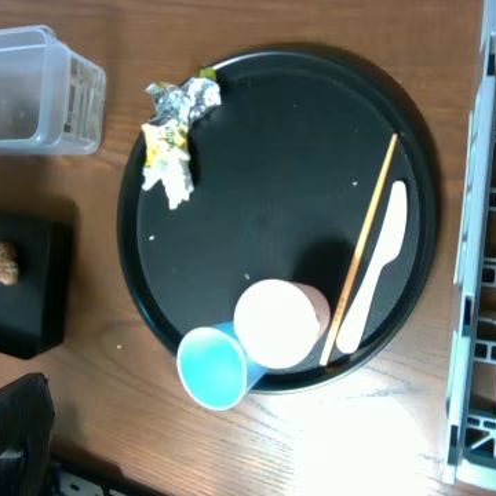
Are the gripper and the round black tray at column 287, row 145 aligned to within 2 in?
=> yes
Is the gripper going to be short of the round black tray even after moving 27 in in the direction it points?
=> no
